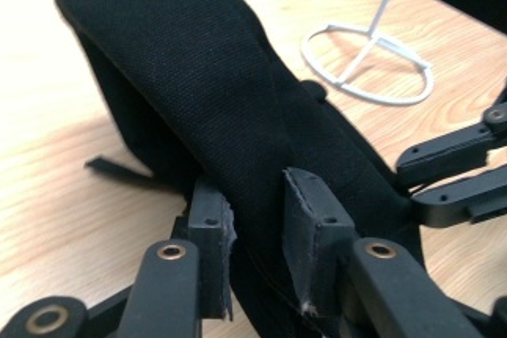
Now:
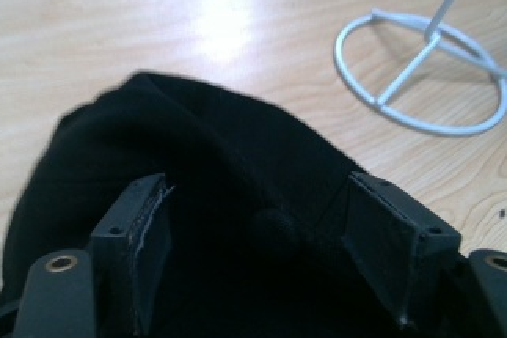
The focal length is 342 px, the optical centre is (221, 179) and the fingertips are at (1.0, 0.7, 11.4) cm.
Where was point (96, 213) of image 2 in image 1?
[158, 101]
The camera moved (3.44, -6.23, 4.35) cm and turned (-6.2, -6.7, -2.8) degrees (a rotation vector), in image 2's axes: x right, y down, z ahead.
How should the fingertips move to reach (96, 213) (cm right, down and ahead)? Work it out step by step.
Same point in image 1: (158, 101)
Lens distortion: small
Corrected for the turn = (158, 101) rotated by (6.2, 6.7, 2.8) degrees = (202, 60)
Disparity in y = 60 - 213 = -153 px
Pixels from centre = 60 - 179 = -119 px
Depth = (focal length * move down - pixels from centre * move ahead) / disparity = (342 * (-6.23) - (-119) * 4.35) / (-153) = (-2130.66 - (-517.65)) / (-153) = -1613.01 / (-153) = 10.5 cm
Right of the camera = (x - centre x) * depth / focal length = (96 - 221) * 10.5 / 342 = -3.8 cm
Down from the camera = (y - centre y) * depth / focal length = (213 - 179) * 10.5 / 342 = 1.0 cm
From the fingertips = (right, down, depth) - fingertips = (-3.8, 1.0, 10.5) - (1.0, 0.7, 11.4) = (-4.8, 0.3, -0.9) cm
Between the fingers? maybe
